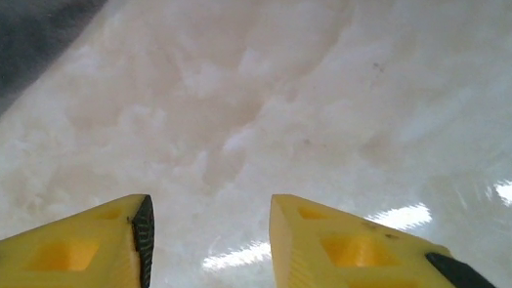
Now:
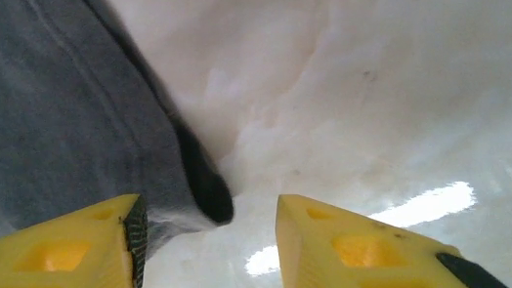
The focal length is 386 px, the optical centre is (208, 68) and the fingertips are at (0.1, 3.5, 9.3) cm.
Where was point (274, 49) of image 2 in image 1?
[303, 37]
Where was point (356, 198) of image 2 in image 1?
[353, 166]
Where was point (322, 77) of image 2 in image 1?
[340, 65]
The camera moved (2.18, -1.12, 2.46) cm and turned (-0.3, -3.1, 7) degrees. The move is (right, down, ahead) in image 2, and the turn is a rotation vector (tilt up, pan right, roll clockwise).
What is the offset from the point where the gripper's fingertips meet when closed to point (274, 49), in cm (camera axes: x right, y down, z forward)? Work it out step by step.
Match in image 1: (303, 37)
Lens distortion: small
Without the rotation = (303, 37) rotated by (0.3, 3.1, -7) degrees = (321, 22)
Parallax in x = 321 − 274 = 47 px
Pixels from centre = 321 − 208 = 113 px
Depth = (focal length × move right − pixels from centre × move ahead) ÷ parallax = (386 × 2.18 − 113 × 2.46) ÷ 47 = (841.48 − 277.98) ÷ 47 = 563.5 ÷ 47 = 12.0 cm
Right of the camera = (x − centre x) × depth ÷ focal length = (274 − 208) × 12.0 ÷ 386 = 2.1 cm
Down from the camera = (y − centre y) × depth ÷ focal length = (49 − 68) × 12.0 ÷ 386 = -0.6 cm
Offset = (right, down, depth) − fingertips = (2.1, -0.6, 12.0) − (0.1, 3.5, 9.3) = (2.0, -4.1, 2.7) cm
Between the fingers? no
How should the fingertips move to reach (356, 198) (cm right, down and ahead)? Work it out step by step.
Match in image 1: (353, 166)
Lens distortion: small
Without the rotation = (353, 166) rotated by (0.3, 3.1, -7) degrees = (388, 146)
Parallax in y = 146 − 198 = -52 px
Pixels from centre = 146 − 68 = 78 px
Depth = (focal length × move down − pixels from centre × move ahead) ÷ parallax = (386 × (-1.12) − 78 × 2.46) ÷ (-52) = (-432.32 − 191.88) ÷ (-52) = -624.2 ÷ (-52) = 12.0 cm
Right of the camera = (x − centre x) × depth ÷ focal length = (356 − 208) × 12.0 ÷ 386 = 4.6 cm
Down from the camera = (y − centre y) × depth ÷ focal length = (198 − 68) × 12.0 ÷ 386 = 4.0 cm
Offset = (right, down, depth) − fingertips = (4.6, 4.0, 12.0) − (0.1, 3.5, 9.3) = (4.5, 0.5, 2.7) cm
Between the fingers? no
